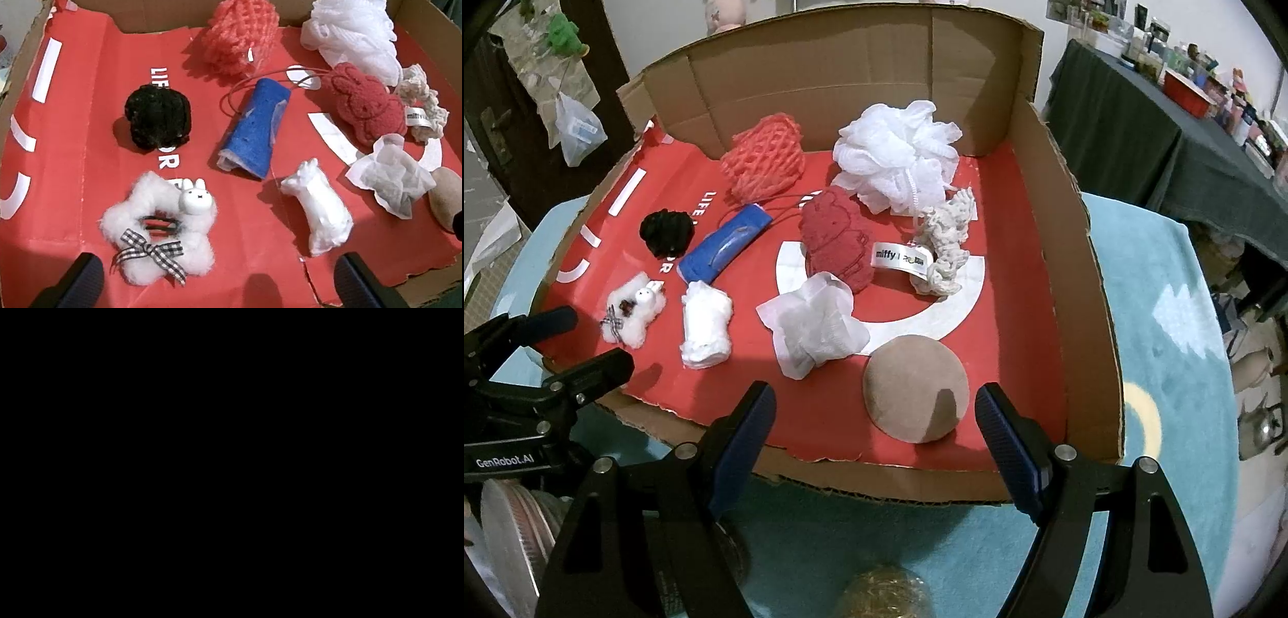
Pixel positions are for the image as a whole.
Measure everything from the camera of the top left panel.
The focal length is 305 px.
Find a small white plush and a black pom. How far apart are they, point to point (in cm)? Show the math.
Small white plush: at (319, 207), depth ≈ 14.9 cm
Black pom: at (158, 117), depth ≈ 16.5 cm
Difference in the image plane ≈ 9.8 cm
Depth difference = 16.5 - 14.9 = 1.6 cm
Straight-line distance = sqrt(difference in the image plane^2 + depth difference^2) = sqrt(9.8^2 + 1.6^2) = 9.9 cm
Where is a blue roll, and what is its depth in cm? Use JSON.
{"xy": [256, 129], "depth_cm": 17.8}
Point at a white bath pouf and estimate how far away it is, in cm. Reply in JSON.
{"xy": [354, 33], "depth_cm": 20.2}
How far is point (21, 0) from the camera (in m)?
0.88
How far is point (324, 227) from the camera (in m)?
0.15
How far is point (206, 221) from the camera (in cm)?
15.1
